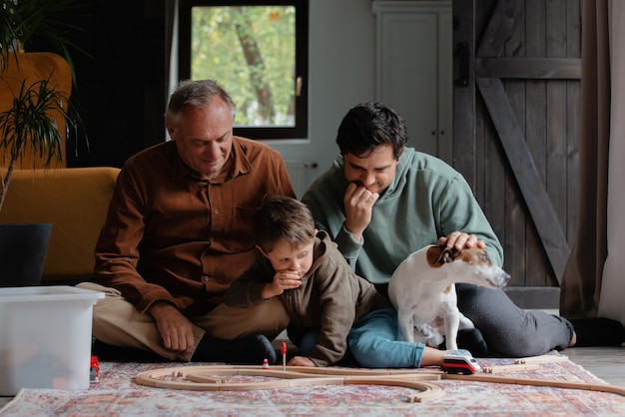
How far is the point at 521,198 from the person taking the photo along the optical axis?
455cm

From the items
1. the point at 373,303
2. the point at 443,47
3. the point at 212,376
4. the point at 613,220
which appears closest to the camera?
the point at 212,376

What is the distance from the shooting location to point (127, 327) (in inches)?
96.7

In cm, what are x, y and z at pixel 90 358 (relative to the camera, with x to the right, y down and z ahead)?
(-53, 36, 211)

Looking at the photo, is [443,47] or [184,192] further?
[443,47]

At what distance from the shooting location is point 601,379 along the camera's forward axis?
2268 millimetres

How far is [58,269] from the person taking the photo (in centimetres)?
324

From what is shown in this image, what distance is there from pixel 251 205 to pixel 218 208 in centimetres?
10

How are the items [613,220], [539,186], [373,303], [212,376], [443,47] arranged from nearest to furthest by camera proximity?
[212,376]
[373,303]
[613,220]
[539,186]
[443,47]

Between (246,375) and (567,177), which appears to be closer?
(246,375)

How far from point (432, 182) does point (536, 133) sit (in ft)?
6.99

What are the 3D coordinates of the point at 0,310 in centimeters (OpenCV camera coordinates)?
(-69, 23, 196)

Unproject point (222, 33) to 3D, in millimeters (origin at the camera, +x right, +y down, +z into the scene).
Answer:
(-595, -1154, 5832)

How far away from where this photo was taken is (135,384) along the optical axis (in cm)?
209

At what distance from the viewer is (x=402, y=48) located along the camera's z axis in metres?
5.60

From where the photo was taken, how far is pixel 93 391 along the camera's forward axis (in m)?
1.98

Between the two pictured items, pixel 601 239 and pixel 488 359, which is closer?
pixel 488 359

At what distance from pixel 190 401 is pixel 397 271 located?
0.78 metres

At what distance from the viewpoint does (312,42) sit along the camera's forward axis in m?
5.70

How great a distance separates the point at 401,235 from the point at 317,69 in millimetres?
3277

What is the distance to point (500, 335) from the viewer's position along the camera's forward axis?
252cm

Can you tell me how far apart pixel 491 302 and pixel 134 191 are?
110 centimetres

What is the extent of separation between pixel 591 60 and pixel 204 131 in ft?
5.82
